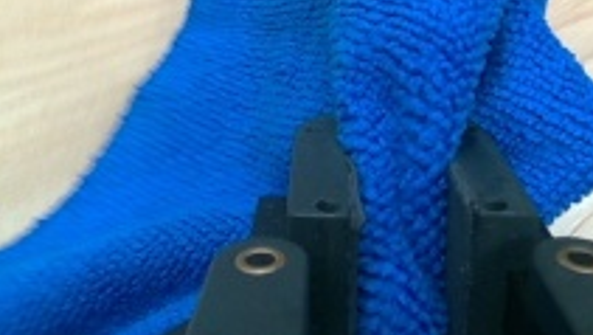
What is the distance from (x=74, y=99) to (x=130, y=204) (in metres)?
0.051

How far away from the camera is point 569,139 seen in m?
0.103

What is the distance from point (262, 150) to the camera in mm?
135

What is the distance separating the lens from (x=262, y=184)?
0.428ft

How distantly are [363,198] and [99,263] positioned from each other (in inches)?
2.37

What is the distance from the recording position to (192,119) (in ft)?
0.518

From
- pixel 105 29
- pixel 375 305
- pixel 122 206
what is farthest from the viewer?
pixel 105 29

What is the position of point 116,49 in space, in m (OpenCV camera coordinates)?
(-0.055, -0.037, 0.189)

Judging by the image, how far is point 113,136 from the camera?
17.1 cm

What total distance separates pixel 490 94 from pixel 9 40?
0.152m

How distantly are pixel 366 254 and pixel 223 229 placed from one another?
0.044 metres

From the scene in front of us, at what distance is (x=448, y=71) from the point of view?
0.094 m

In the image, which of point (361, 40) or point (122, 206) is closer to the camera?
point (361, 40)

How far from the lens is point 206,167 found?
145 mm

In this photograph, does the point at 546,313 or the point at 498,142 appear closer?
the point at 546,313

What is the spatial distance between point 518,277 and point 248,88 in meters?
0.089

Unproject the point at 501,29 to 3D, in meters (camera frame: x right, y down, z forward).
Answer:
(0.039, -0.026, 0.112)

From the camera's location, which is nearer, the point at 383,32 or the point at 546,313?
the point at 546,313

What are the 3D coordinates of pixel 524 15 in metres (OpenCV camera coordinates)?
(0.044, -0.029, 0.113)

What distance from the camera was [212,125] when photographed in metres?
0.152

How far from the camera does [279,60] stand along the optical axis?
14.0cm

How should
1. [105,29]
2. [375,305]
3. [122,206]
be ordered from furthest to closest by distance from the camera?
[105,29]
[122,206]
[375,305]
